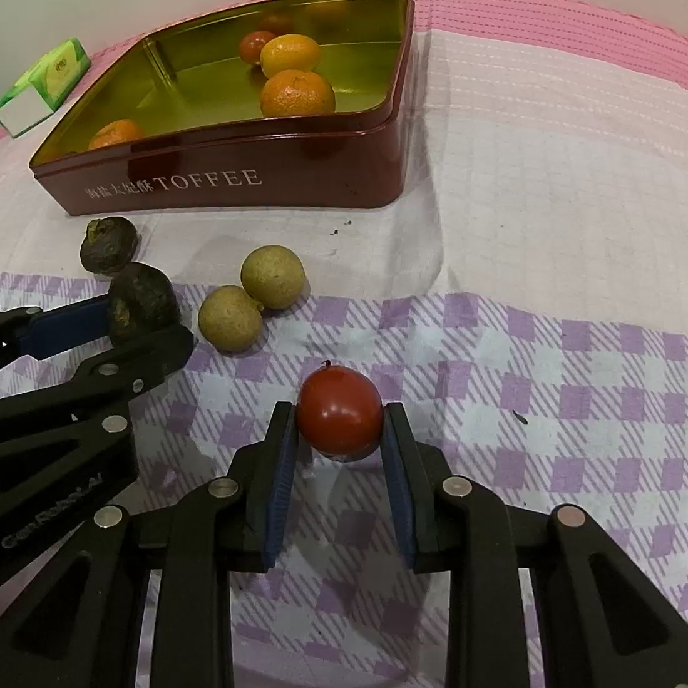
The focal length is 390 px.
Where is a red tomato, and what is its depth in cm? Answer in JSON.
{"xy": [338, 418], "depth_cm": 10.9}
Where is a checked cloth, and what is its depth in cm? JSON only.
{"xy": [591, 392], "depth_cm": 11.6}
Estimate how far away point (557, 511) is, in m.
0.066
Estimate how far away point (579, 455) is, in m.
0.108
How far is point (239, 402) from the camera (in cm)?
13.9
